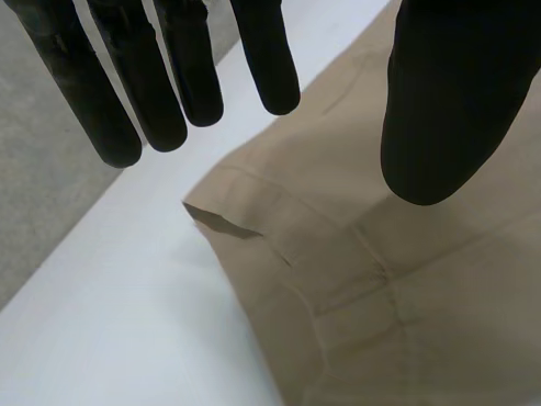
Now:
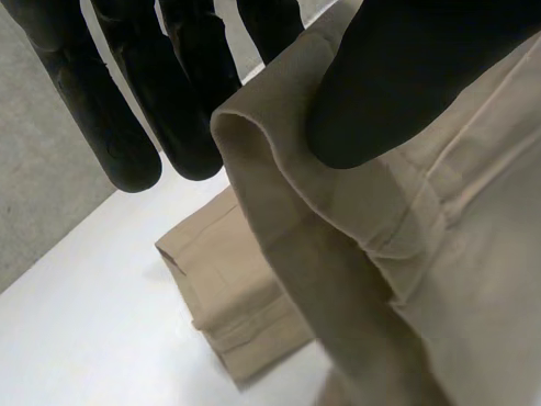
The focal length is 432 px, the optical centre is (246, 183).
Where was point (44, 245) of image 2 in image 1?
[40, 249]
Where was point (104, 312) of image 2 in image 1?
[150, 343]
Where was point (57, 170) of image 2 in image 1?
[44, 141]
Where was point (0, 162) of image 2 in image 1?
out of view
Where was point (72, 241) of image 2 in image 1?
[79, 238]
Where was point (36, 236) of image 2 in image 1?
[27, 238]
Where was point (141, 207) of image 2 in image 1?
[173, 172]
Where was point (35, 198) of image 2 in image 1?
[17, 183]
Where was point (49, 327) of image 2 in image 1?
[56, 379]
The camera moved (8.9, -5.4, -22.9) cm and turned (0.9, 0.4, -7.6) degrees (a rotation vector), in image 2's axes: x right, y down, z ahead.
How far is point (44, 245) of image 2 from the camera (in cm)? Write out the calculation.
Same point in image 1: (40, 249)
Lens distortion: small
Without the rotation = (40, 249) rotated by (-0.9, -0.4, 7.6) degrees = (28, 228)
Shift in y = 228 − 245 = -17 px
Pixels from centre = 228 − 183 = 45 px
Depth = (focal length × move down − pixels from centre × move ahead) / shift = (432 × (-5.4) − 45 × (-22.9)) / (-17) = (-2332.8 − (-1030.5)) / (-17) = -1302.3 / (-17) = 76.6 cm
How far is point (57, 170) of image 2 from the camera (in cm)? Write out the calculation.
Same point in image 1: (44, 141)
Lens distortion: small
Without the rotation = (44, 141) rotated by (-0.9, -0.4, 7.6) degrees = (48, 121)
Shift in y = 121 − 170 = -49 px
Pixels from centre = 121 − 183 = -62 px
Depth = (focal length × move down − pixels from centre × move ahead) / shift = (432 × (-5.4) − (-62) × (-22.9)) / (-49) = (-2332.8 − 1419.8) / (-49) = -3752.6 / (-49) = 76.6 cm
